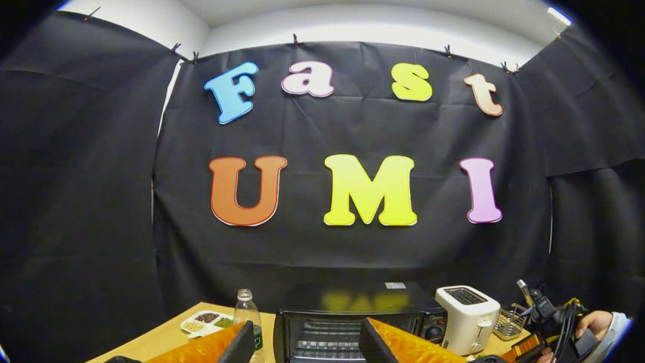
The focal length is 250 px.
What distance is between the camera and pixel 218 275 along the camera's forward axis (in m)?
0.745

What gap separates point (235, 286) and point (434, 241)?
0.733 m

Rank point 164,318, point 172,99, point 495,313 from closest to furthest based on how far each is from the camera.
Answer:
1. point 495,313
2. point 164,318
3. point 172,99

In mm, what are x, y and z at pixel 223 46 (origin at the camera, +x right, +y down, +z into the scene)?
(-492, -833, 998)

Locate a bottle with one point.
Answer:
[246,316]

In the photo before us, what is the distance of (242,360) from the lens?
0.090 meters

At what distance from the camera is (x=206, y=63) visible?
0.946 metres

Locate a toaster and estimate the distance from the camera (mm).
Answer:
[468,318], 338 mm

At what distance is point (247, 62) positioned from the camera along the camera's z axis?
37.43 inches

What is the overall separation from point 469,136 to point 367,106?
1.478 feet

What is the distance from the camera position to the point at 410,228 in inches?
30.57

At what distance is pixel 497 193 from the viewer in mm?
766

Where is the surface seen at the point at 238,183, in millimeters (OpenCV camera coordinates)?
(-302, -1, 831)

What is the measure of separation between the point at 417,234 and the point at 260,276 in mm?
574

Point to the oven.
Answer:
[354,323]

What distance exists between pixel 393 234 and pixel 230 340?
0.750 metres

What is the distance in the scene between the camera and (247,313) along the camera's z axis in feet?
1.192

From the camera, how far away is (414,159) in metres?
0.861

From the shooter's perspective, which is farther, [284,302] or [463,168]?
[463,168]

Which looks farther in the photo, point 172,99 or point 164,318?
point 172,99
